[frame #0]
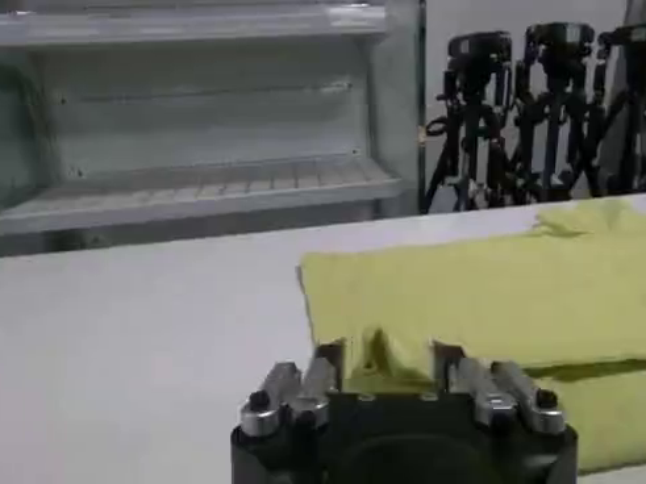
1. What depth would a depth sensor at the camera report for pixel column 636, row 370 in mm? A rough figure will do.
Roughly 258 mm.
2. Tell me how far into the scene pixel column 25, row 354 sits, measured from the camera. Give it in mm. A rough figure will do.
About 343 mm from the camera.
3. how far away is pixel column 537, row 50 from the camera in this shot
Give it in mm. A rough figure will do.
Depth: 1089 mm.
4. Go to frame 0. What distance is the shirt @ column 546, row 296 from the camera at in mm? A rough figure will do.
About 354 mm from the camera.
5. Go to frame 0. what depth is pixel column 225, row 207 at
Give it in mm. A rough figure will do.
The depth is 988 mm.
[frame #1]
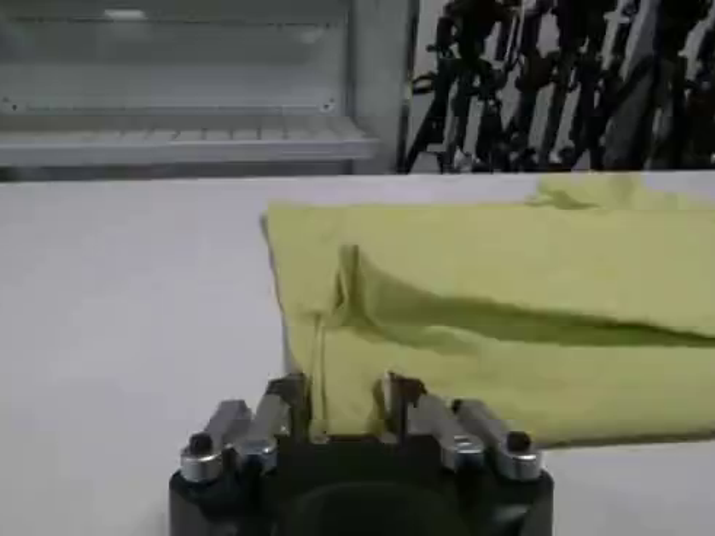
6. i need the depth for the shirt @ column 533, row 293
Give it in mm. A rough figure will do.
Looks like 332 mm.
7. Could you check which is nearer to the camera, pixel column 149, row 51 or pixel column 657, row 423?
Pixel column 657, row 423 is the nearer one.
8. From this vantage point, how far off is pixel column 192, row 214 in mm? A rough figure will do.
Roughly 430 mm.
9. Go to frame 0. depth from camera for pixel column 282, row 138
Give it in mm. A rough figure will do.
Depth: 1322 mm.
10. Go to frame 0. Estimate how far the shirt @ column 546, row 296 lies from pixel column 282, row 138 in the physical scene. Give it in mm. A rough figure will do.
I get 1076 mm.
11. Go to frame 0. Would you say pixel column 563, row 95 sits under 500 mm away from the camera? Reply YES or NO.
NO.
